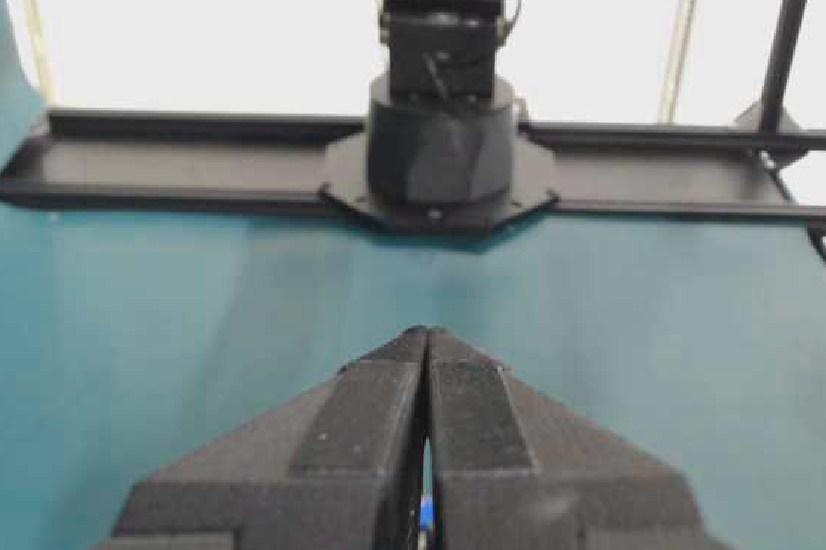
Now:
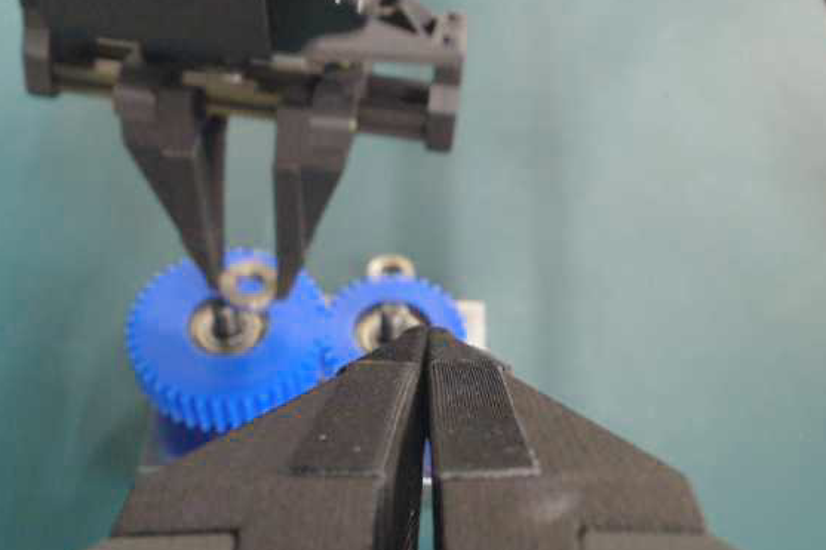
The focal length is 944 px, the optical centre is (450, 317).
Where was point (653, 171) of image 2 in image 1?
[680, 413]
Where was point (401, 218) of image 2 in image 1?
hidden
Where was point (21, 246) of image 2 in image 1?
[78, 496]
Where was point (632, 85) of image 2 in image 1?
[653, 341]
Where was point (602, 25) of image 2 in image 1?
[621, 293]
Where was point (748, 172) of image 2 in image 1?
[772, 412]
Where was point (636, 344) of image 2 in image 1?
out of view
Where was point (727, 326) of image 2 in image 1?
out of view
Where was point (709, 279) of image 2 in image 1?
[746, 509]
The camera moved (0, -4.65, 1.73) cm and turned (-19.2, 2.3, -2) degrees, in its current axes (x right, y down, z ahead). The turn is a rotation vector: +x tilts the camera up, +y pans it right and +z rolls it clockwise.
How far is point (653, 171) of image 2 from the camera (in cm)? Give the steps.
Same point in image 1: (680, 413)
Lens distortion: small
With the camera's turn undone = (680, 413) rotated by (19.2, -2.3, 2) degrees = (646, 100)
Parallax in y = 100 − 171 = -71 px
Pixels from centre = 100 − 317 = -217 px
Depth = (focal length × move down − pixels from centre × move ahead) ÷ parallax = (944 × (-4.65) − (-217) × 1.73) ÷ (-71) = (-4389.6 − (-375.41)) ÷ (-71) = -4014.19 ÷ (-71) = 56.5 cm
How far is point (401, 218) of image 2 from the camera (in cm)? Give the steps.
Same point in image 1: hidden, so can't triangulate
Depth ≈ 53.4 cm
